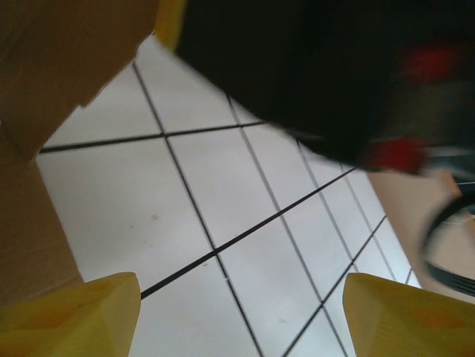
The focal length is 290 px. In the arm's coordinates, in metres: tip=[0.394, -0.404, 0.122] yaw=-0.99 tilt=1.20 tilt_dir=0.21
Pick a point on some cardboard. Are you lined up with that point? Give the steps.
Cardboard: pixel (63, 47)
Where the gripper would land if lowered vertically: (106, 321)
Gap right in the picture ≈ -0.072 m
Gap up in the picture ≈ 0.085 m
Picture right, in the arm's axes = (cos(yaw), sin(yaw)) = (cos(-0.99), sin(-0.99)) = (0.549, -0.836)
Picture up, in the arm's axes = (-sin(yaw), cos(yaw)) = (0.836, 0.549)
Move = gap right × picture right + gap up × picture up = -0.072 × (0.549, -0.836) + 0.085 × (0.836, 0.549) = (0.032, 0.107) m
Target = tip + move = (0.394, -0.404) + (0.032, 0.107) = (0.426, -0.297) m
Distance to move = √(0.032² + 0.107²) = 0.112 m
Lined up (within 0.02 m)? 0.112 ≥ 0.02, so no
